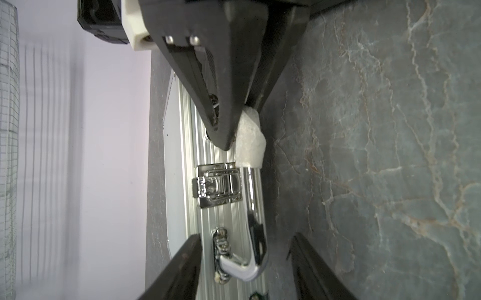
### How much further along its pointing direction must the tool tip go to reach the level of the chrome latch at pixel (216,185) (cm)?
2.7

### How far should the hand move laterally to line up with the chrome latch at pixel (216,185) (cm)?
left 1.8

